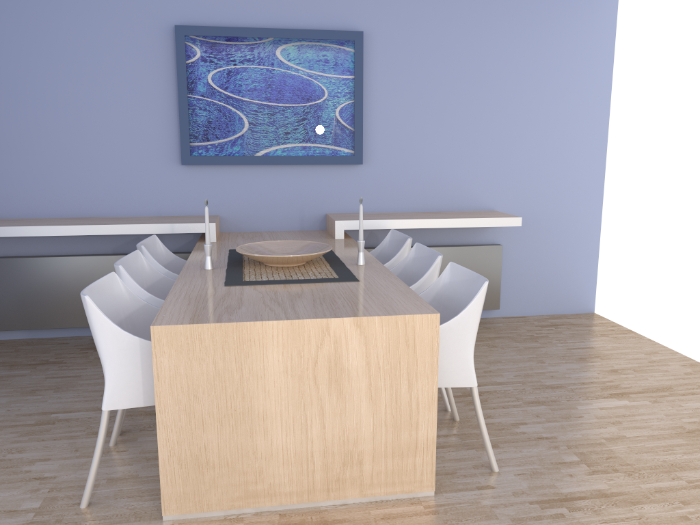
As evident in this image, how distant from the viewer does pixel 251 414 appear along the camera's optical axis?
2134 mm

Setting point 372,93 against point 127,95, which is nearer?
point 127,95

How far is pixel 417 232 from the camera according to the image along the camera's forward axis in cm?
454

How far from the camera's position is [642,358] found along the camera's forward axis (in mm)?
3832

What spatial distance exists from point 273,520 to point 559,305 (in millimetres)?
3372

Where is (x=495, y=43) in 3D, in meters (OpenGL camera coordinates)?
(1.05, 1.58, -4.38)

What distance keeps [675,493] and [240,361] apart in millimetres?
1729

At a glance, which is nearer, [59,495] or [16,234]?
[59,495]

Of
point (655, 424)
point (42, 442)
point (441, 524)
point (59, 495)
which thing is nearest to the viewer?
point (441, 524)

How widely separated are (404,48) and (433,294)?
2230 mm

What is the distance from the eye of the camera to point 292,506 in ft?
7.30

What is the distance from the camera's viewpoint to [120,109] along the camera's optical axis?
4.06 m

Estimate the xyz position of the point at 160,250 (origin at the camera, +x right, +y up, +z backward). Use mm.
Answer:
(-1147, 73, -3680)

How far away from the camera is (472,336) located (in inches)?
94.5

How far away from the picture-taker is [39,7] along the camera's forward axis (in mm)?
3870

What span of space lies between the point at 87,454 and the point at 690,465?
2.56m

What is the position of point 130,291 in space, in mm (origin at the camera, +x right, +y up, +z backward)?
(-934, -123, -2575)

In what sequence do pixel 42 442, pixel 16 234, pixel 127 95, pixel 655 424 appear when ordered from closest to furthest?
pixel 42 442 < pixel 655 424 < pixel 16 234 < pixel 127 95

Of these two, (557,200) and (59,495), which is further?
(557,200)

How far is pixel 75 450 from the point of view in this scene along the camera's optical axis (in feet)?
8.72

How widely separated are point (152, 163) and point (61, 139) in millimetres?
596

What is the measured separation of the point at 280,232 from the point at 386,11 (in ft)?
5.60

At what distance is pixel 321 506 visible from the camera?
7.34 feet
